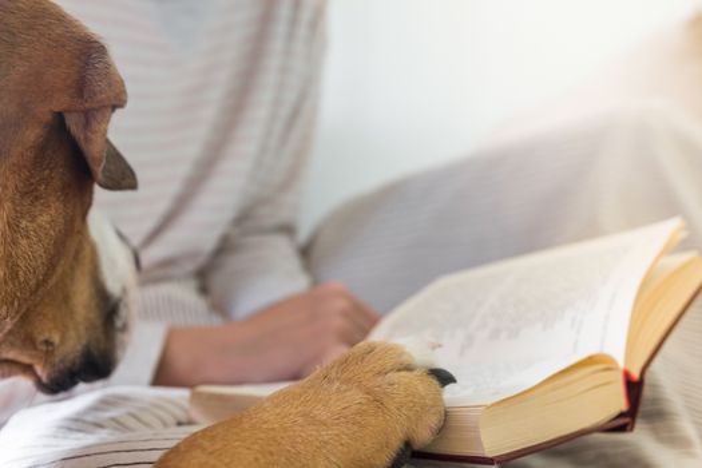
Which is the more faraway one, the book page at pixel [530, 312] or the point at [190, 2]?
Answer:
The point at [190, 2].
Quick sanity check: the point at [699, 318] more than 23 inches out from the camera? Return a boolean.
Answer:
True
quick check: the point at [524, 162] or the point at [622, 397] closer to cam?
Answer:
The closer one is the point at [622, 397].
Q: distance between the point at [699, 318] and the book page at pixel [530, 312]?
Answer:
Best guess: 4.5 inches.
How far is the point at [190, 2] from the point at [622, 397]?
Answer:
They're about 17.8 inches apart.
